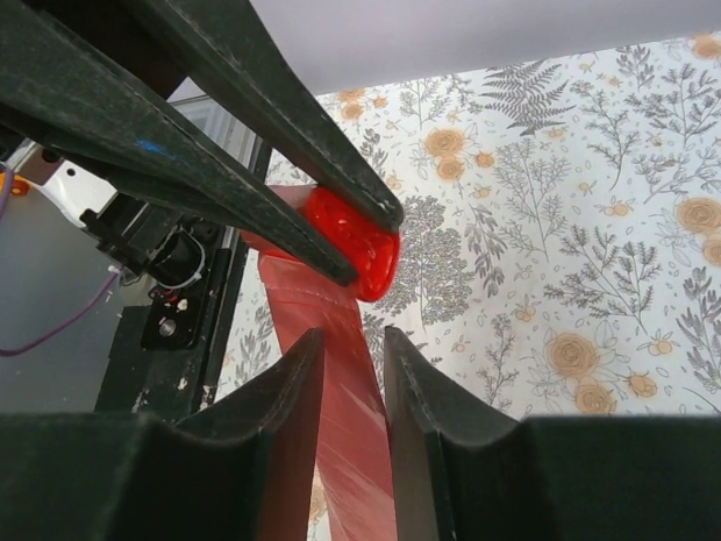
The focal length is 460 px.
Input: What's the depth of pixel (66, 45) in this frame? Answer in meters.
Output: 0.075
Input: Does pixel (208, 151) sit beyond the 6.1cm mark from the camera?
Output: yes
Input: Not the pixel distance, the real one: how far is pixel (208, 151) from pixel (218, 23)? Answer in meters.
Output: 0.023
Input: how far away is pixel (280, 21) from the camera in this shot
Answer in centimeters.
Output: 60.1
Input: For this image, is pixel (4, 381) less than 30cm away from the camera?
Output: no
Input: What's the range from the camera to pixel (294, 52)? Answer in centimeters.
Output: 64.3
